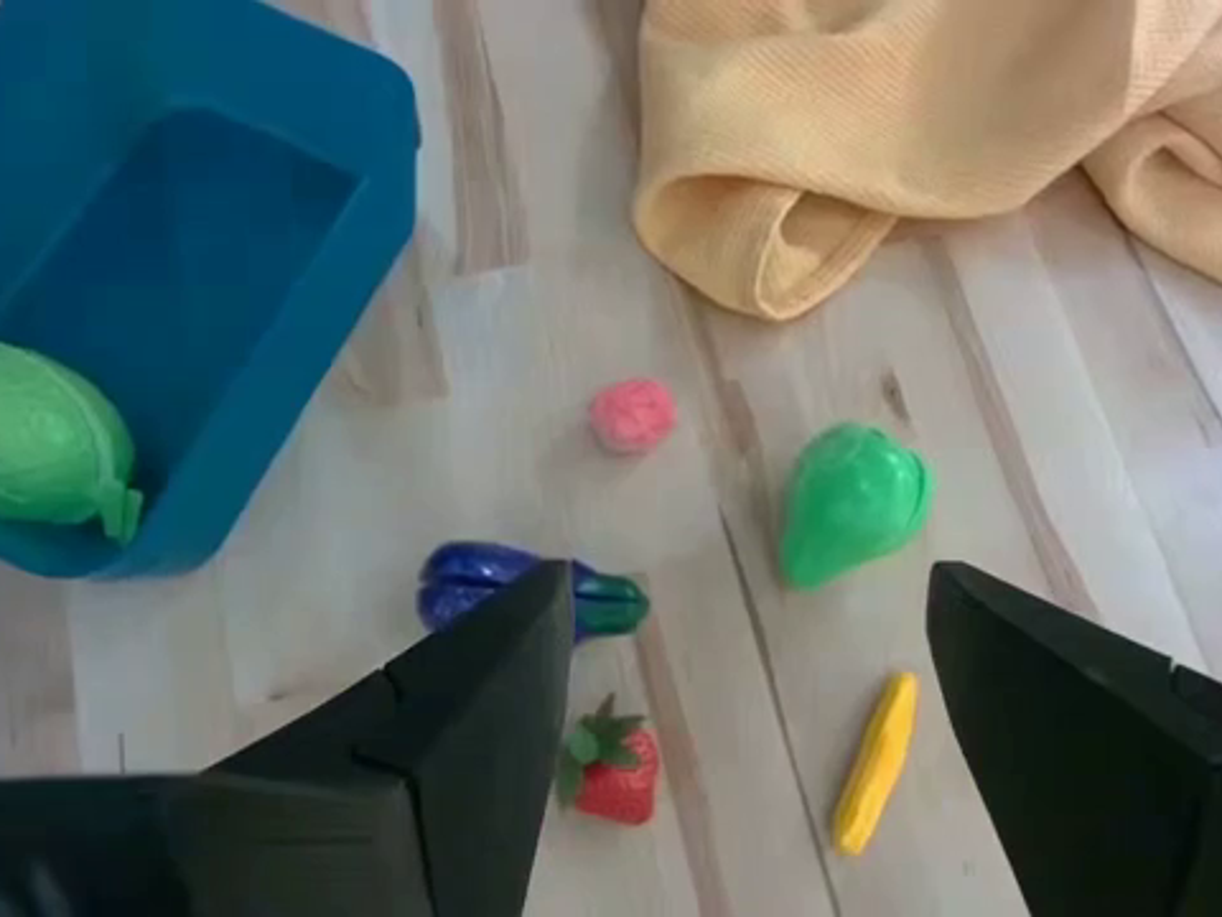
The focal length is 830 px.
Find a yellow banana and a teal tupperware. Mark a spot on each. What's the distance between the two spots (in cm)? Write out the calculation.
Yellow banana: pixel (874, 760), depth ≈ 28.8 cm
Teal tupperware: pixel (126, 255), depth ≈ 30.1 cm
Gap across the image ≈ 32.5 cm
Depth gap = 30.1 − 28.8 = 1.3 cm
Distance = √(gap across the image² + depth gap²) = √(32.5² + 1.3²) = 32.5 cm
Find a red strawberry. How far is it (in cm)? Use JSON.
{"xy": [609, 762], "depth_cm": 25.7}
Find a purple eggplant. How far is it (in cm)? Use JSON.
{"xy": [467, 571], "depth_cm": 26.1}
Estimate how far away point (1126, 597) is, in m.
0.332
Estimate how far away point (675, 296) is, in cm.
33.6
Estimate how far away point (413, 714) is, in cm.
6.5
